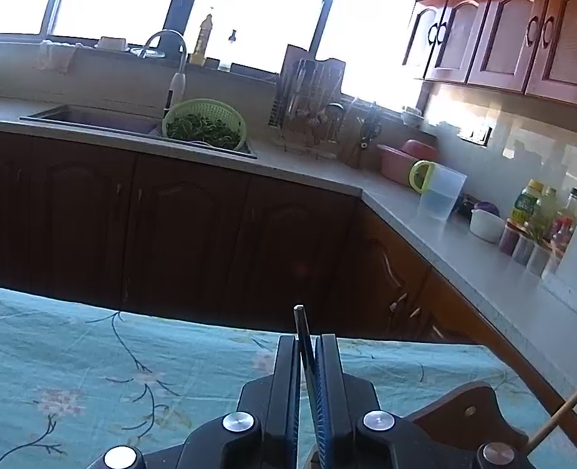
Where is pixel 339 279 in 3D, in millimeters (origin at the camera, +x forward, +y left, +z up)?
(1263, -170, -148)

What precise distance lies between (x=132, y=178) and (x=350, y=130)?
35.29 inches

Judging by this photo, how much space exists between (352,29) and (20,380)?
74.98 inches

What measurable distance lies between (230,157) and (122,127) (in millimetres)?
565

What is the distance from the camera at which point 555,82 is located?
0.785 m

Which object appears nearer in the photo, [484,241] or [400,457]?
[400,457]

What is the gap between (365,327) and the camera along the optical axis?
1046 millimetres

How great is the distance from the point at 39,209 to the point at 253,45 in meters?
1.171

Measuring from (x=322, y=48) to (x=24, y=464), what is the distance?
6.176 feet

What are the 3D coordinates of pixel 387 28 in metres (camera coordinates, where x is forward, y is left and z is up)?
(1.699, -0.484, 1.050)

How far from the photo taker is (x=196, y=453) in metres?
0.067

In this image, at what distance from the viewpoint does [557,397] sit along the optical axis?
0.428 m

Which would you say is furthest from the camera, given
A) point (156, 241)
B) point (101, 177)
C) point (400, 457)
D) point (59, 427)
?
point (156, 241)

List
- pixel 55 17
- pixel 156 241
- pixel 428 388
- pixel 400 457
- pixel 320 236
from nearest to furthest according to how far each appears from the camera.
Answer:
pixel 400 457 < pixel 428 388 < pixel 156 241 < pixel 320 236 < pixel 55 17

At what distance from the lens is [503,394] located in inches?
17.49

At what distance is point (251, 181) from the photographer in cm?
114.6

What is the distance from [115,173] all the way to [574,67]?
131.7 cm

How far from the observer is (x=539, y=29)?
0.829m

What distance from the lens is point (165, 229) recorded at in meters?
1.153

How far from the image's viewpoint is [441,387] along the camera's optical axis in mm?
437

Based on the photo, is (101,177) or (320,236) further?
(320,236)

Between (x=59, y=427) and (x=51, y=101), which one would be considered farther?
(x=51, y=101)

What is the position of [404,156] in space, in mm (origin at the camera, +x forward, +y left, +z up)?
(1469, -462, 317)
